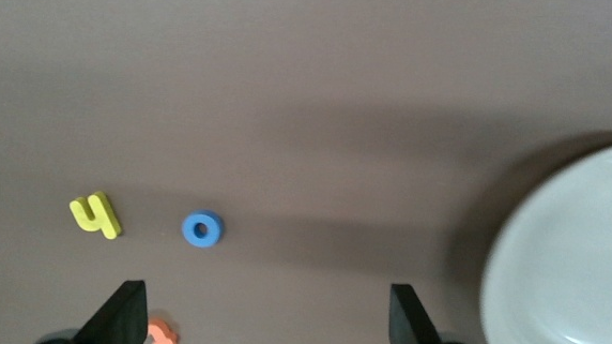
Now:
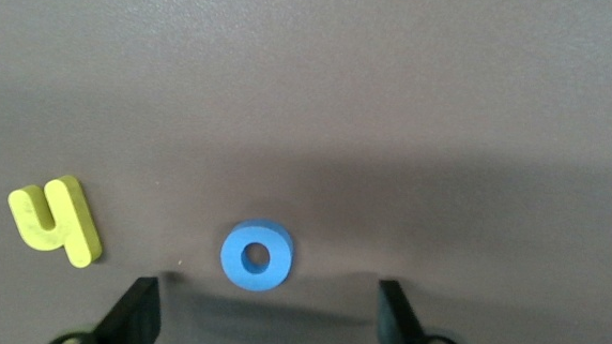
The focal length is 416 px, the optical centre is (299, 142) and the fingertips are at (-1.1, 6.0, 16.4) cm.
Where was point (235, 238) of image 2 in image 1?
[189, 221]
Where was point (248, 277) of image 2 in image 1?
[198, 240]
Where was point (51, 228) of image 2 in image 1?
[93, 220]
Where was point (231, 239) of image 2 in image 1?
[187, 222]
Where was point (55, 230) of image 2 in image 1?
[95, 221]
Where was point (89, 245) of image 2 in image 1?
[114, 228]
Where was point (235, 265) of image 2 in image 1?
[191, 235]
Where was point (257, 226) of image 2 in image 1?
[199, 214]
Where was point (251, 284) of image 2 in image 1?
[201, 244]
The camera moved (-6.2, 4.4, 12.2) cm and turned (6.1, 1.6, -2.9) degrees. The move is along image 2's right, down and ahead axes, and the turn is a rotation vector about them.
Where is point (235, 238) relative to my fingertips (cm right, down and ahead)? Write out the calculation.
Match in image 1: (189, 221)
Lens distortion: small
Without the rotation = (189, 221) rotated by (-6.1, -1.6, 2.9) degrees = (168, 263)
Shift in x = 168 - 235 = -67 px
Pixels from centre = 168 - 299 = -131 px
Depth = (focal length × move right - pixels from centre × move ahead) / shift = (416 × (-6.2) - (-131) × 12.2) / (-67) = (-2579.2 - (-1598.2)) / (-67) = -981 / (-67) = 14.6 cm
Right of the camera = (x - centre x) × depth / focal length = (235 - 299) × 14.6 / 416 = -2.2 cm
Down from the camera = (y - centre y) × depth / focal length = (238 - 142) × 14.6 / 416 = 3.4 cm
From the fingertips = (right, down, depth) - fingertips = (-2.2, 3.4, 14.6) - (-1.1, 6.0, 16.4) = (-1.1, -2.6, -1.8) cm
Would closing now pinch that exact spot? no
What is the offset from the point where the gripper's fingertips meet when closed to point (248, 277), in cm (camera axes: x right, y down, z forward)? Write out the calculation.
Match in image 1: (198, 240)
Lens distortion: small
Without the rotation = (198, 240) rotated by (-6.1, -1.6, 2.9) degrees = (176, 283)
Shift in x = 176 - 248 = -72 px
Pixels from centre = 176 - 299 = -123 px
Depth = (focal length × move right - pixels from centre × move ahead) / shift = (416 × (-6.2) - (-123) × 12.2) / (-72) = (-2579.2 - (-1500.6)) / (-72) = -1078.6 / (-72) = 15.0 cm
Right of the camera = (x - centre x) × depth / focal length = (248 - 299) × 15.0 / 416 = -1.8 cm
Down from the camera = (y - centre y) × depth / focal length = (277 - 142) × 15.0 / 416 = 4.9 cm
From the fingertips = (right, down, depth) - fingertips = (-1.8, 4.9, 15.0) - (-1.1, 6.0, 16.4) = (-0.7, -1.1, -1.4) cm
Would closing now pinch that exact spot? maybe
